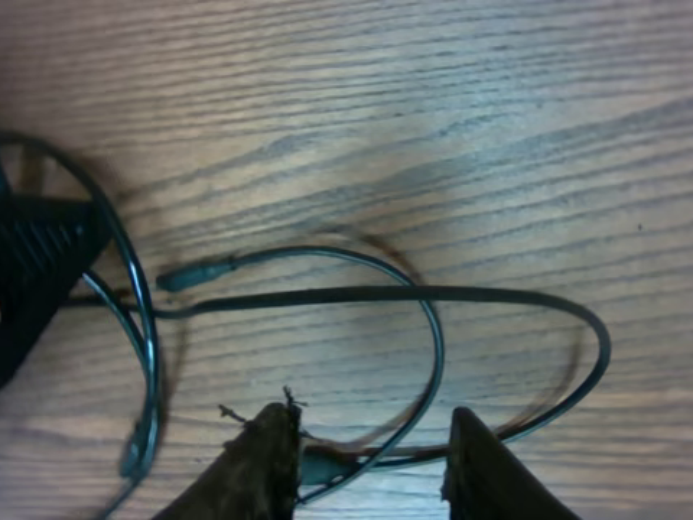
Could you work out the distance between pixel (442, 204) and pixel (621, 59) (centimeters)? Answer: 9 cm
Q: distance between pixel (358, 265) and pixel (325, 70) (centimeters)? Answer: 8 cm
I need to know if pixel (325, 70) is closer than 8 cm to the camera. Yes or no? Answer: no
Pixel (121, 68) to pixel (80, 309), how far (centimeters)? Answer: 11 cm
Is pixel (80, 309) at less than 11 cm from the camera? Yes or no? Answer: no
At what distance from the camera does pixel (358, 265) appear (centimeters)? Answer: 20 cm
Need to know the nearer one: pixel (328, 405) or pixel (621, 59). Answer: pixel (621, 59)
